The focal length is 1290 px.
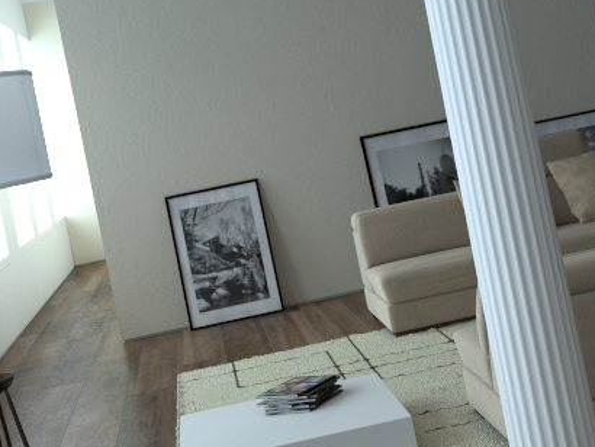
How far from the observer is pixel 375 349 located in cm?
731

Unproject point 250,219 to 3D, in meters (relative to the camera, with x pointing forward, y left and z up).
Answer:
(9.53, 0.35, 0.03)

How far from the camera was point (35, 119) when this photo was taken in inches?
167

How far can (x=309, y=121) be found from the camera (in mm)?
9594

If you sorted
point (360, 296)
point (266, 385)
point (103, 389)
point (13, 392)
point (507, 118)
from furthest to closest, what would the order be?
point (360, 296)
point (13, 392)
point (103, 389)
point (266, 385)
point (507, 118)

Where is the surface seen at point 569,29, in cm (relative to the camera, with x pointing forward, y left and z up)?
(972, -207, 148)

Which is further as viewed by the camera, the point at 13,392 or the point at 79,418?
the point at 13,392

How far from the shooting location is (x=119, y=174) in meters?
9.49

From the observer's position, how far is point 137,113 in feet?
31.1

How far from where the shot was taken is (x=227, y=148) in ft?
31.3

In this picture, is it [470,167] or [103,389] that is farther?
[103,389]

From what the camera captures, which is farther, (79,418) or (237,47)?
(237,47)

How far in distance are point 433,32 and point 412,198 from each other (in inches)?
277

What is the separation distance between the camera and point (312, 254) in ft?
31.7

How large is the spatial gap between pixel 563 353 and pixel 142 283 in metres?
7.18

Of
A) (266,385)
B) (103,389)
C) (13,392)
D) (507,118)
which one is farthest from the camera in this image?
(13,392)

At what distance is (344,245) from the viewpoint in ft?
31.8

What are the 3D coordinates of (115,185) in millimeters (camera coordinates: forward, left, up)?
(9495, 1342, 286)

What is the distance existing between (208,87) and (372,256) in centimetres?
224

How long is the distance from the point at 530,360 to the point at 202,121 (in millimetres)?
7123

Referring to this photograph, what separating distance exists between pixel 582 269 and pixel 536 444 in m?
2.04

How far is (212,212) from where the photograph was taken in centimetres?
953

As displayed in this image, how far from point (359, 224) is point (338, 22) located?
2.10m
